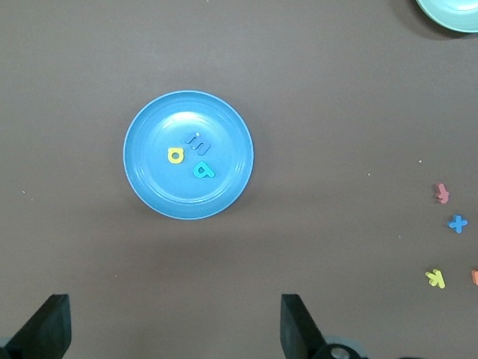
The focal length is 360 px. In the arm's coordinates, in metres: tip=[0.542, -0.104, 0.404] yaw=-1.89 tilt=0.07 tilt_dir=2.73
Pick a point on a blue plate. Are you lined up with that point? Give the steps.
Blue plate: at (187, 149)
Where the gripper would land: (194, 166)
Error right in the picture ~ -0.011 m
Error up in the picture ~ 0.026 m
Picture right, in the arm's axes = (cos(yaw), sin(yaw)) = (cos(-1.89), sin(-1.89)) = (-0.314, -0.949)
Picture up, in the arm's axes = (-sin(yaw), cos(yaw)) = (0.949, -0.314)
Move = error right * picture right + error up * picture up = -0.011 * (-0.314, -0.949) + 0.026 * (0.949, -0.314) = (0.028, 0.002) m
New position = tip + move = (0.542, -0.104) + (0.028, 0.002) = (0.570, -0.102) m
Distance to move = sqrt(0.028**2 + 0.002**2) = 0.028 m
Lined up (within 0.02 m)? 0.028 >= 0.02, so no
